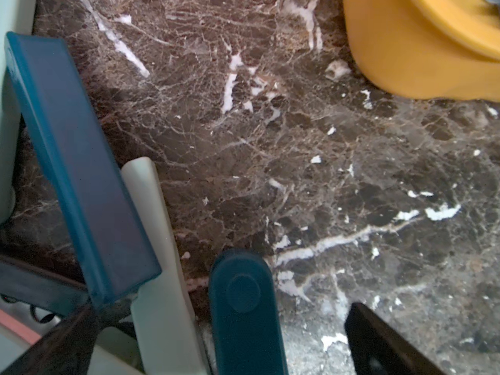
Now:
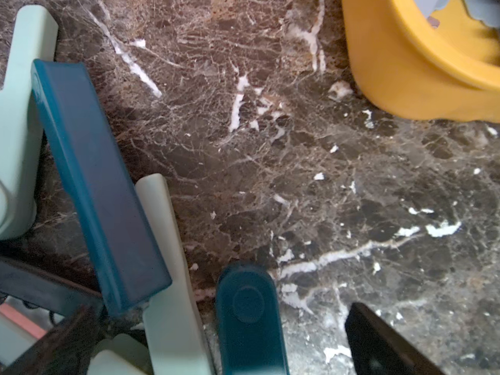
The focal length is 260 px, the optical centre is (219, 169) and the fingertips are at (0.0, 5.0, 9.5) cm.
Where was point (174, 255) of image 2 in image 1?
[164, 244]
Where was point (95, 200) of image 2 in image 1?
[77, 187]
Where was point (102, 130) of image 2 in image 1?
[85, 113]
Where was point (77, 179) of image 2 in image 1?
[57, 165]
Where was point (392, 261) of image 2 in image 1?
[391, 246]
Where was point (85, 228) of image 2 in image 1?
[67, 217]
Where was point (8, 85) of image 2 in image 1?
out of view
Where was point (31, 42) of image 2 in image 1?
[4, 15]
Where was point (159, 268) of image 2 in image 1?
[148, 257]
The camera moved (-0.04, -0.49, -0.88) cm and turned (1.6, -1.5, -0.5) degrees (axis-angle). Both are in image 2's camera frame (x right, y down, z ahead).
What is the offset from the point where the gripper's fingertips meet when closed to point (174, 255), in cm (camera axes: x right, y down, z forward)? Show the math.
Same point in image 1: (164, 244)
Lens distortion: small
Corrected for the turn = (164, 244) rotated by (-1.6, 1.5, 0.5) degrees = (170, 251)
Disparity in x = 170 − 174 = -4 px, too small to triangulate
Depth by eye ≈ 13.9 cm
Right of the camera ≈ -2.4 cm
Down from the camera ≈ 4.3 cm
Offset = (right, down, depth) − fingertips = (-2.4, 4.3, 13.9) − (0.0, 5.0, 9.5) = (-2.4, -0.7, 4.4) cm
Is that point where the fingertips would close? no
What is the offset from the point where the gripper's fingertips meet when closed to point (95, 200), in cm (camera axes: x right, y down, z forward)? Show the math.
Same point in image 1: (77, 187)
Lens distortion: small
Corrected for the turn = (77, 187) rotated by (-1.6, 1.5, 0.5) degrees = (85, 193)
Disparity in x = 85 − 95 = -10 px
Pixels from centre = 85 − 219 = -134 px
Depth = (focal length × move right − pixels from centre × move ahead) ÷ disparity = (260 × (-0.04) − (-134) × (-0.88)) ÷ (-10) = (-10.4 − 117.92) ÷ (-10) = -128.32 ÷ (-10) = 12.8 cm
Right of the camera = (x − centre x) × depth ÷ focal length = (95 − 219) × 12.8 ÷ 260 = -6.1 cm
Down from the camera = (y − centre y) × depth ÷ focal length = (200 − 169) × 12.8 ÷ 260 = 1.5 cm
Offset = (right, down, depth) − fingertips = (-6.1, 1.5, 12.8) − (0.0, 5.0, 9.5) = (-6.1, -3.5, 3.3) cm
Is that point where the fingertips would close? no
